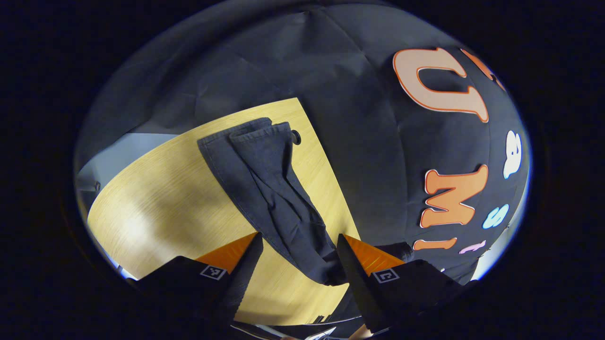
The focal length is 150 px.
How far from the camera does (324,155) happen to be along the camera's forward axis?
2.192ft

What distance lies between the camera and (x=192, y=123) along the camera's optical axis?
0.658 metres

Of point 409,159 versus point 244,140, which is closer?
point 244,140

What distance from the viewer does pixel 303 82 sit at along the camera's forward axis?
50.9cm

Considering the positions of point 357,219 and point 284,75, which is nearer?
point 284,75

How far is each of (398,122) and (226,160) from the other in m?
0.543

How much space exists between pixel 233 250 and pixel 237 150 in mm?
241

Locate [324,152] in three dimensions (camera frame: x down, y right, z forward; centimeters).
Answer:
(-10.9, 9.8, 67.0)

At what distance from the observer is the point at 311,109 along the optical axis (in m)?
0.576

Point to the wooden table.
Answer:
[166,208]

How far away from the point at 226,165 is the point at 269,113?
0.242 m

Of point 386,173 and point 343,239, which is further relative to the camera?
point 386,173

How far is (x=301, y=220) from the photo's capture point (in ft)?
1.424

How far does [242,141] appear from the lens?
26.5cm

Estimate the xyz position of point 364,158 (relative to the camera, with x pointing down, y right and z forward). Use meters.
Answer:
(-0.070, 0.257, 0.589)

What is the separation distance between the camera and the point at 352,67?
386 millimetres

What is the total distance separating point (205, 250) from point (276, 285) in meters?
0.246

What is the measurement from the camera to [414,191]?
536 millimetres
